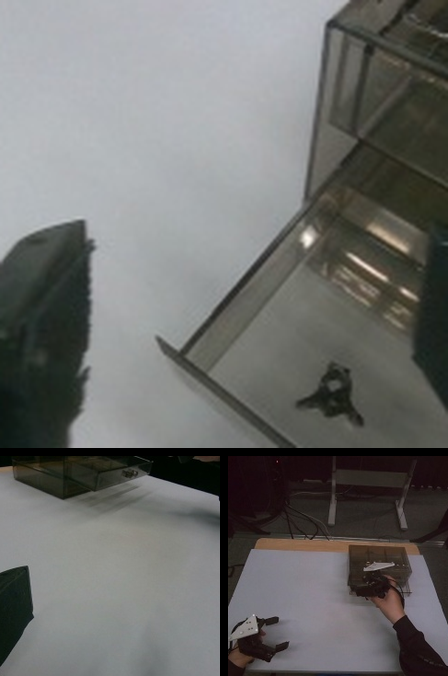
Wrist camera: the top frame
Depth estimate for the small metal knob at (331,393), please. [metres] 0.190 metres
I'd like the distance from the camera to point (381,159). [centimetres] 15.9 centimetres
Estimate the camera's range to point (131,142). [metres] 0.244 metres
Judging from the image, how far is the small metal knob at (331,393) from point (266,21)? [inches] 6.6 inches
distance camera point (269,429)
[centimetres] 12.7 centimetres
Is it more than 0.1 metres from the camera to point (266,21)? yes
